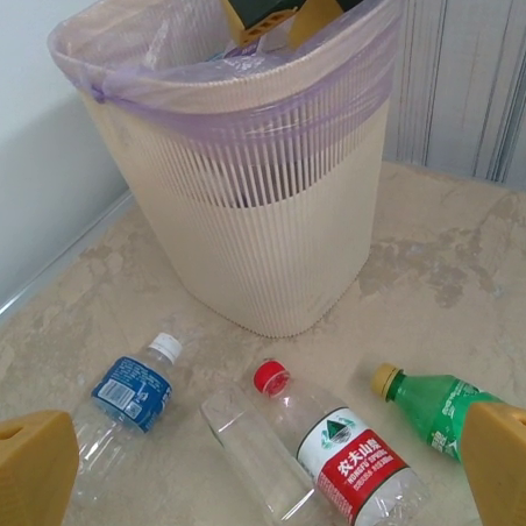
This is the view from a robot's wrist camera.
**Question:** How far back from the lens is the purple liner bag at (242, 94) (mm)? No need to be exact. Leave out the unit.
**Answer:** 264

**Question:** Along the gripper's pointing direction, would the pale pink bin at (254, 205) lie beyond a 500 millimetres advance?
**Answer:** no

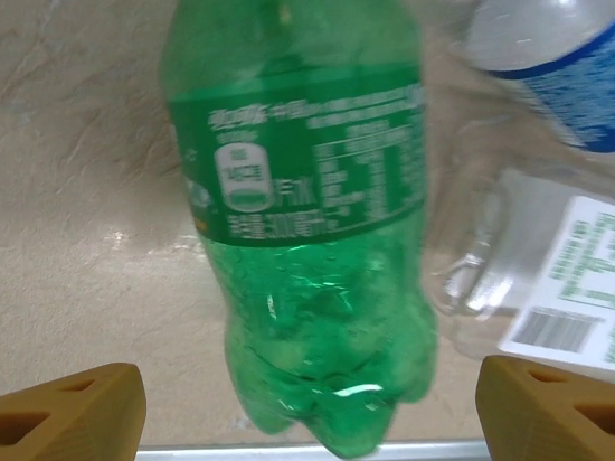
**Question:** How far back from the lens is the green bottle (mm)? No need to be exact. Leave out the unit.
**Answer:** 90

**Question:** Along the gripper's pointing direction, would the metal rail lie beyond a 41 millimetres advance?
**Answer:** yes

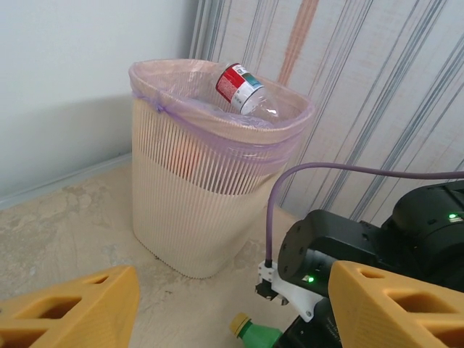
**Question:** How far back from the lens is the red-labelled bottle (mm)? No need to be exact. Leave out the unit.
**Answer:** 475

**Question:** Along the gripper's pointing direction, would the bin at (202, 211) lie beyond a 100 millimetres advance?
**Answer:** yes

